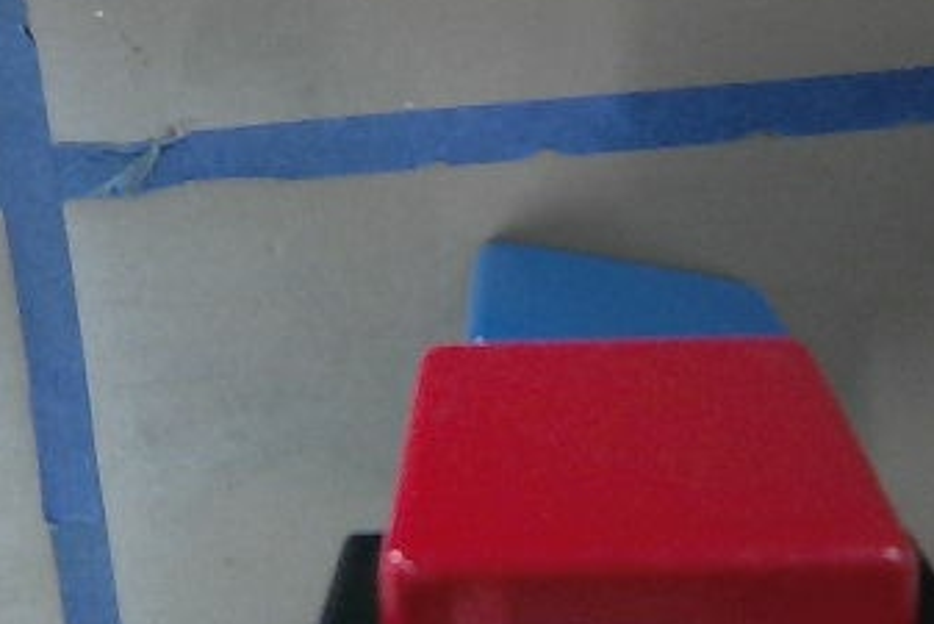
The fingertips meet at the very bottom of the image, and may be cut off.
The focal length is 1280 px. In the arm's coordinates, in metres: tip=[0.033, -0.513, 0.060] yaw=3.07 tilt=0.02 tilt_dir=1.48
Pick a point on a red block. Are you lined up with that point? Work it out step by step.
Red block: pixel (649, 564)
Going straight down, the gripper lands at: (626, 609)
Error right in the image ≈ 0.000 m
Error up in the image ≈ 0.022 m
Image right, in the arm's axes = (cos(yaw), sin(yaw)) = (cos(3.07), sin(3.07)) = (-0.997, 0.072)
Image up, in the arm's axes = (-sin(yaw), cos(yaw)) = (-0.072, -0.997)
Move = error right · image right + error up · image up = 0.000 · (-0.997, 0.072) + 0.022 · (-0.072, -0.997) = (-0.002, -0.022) m
Target = tip + move = (0.033, -0.513) + (-0.002, -0.022) = (0.031, -0.535) m
Length of the move = √((-0.002)² + (-0.022)²) = 0.022 m
Lined up (within 0.02 m)? 0.022 ≥ 0.02, so no
